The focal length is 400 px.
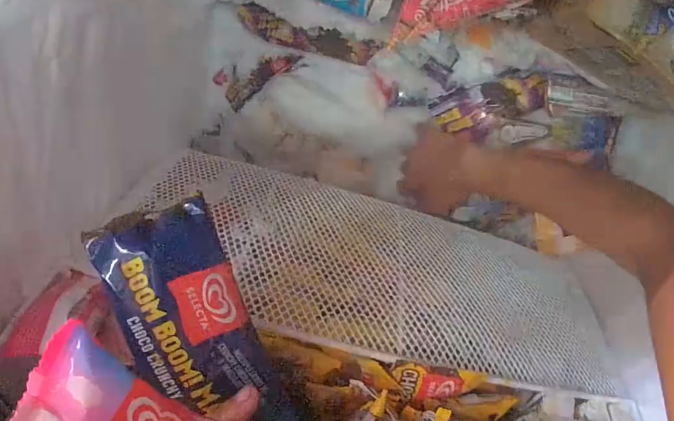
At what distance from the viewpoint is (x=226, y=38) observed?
0.467m

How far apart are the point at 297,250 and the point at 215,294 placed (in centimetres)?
15.9

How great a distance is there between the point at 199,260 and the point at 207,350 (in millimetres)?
41

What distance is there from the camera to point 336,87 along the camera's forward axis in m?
0.516

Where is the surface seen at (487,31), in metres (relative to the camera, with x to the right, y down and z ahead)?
(0.174, -0.213, 0.413)

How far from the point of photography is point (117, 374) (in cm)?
9.6

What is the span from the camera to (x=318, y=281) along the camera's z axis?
305 millimetres

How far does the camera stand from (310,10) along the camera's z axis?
0.360 meters

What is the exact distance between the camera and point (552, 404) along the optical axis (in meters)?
0.256

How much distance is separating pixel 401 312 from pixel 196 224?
0.183m

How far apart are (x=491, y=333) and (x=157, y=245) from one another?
26.6cm

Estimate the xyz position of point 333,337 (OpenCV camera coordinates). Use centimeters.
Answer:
(-0.2, 8.5, 26.0)

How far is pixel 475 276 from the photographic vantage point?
1.223ft

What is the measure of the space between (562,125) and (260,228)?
41.4cm

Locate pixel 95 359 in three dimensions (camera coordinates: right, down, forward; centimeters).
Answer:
(-6.9, 4.0, 9.3)

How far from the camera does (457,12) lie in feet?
0.989

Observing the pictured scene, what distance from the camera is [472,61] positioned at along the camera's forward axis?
1.432ft
